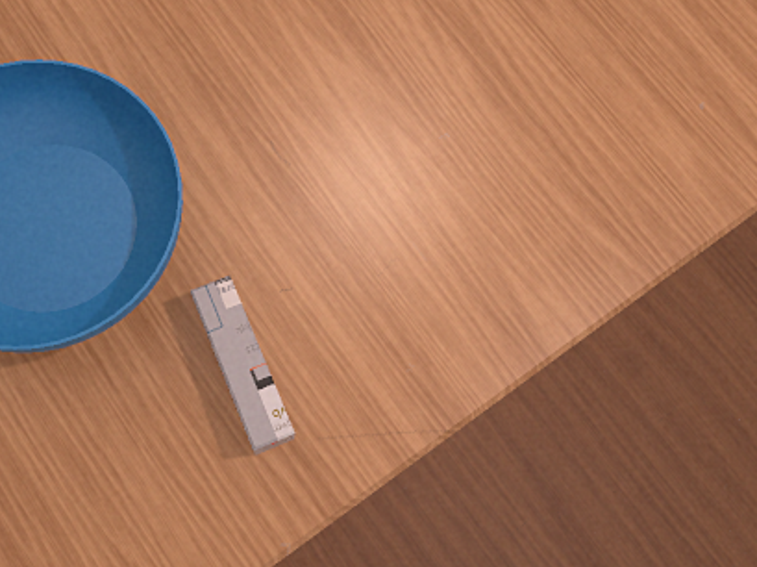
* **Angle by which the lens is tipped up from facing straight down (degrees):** 16°
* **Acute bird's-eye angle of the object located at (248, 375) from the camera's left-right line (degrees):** 66°
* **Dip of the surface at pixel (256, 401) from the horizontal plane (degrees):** 0°
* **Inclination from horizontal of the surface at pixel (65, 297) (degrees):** 1°
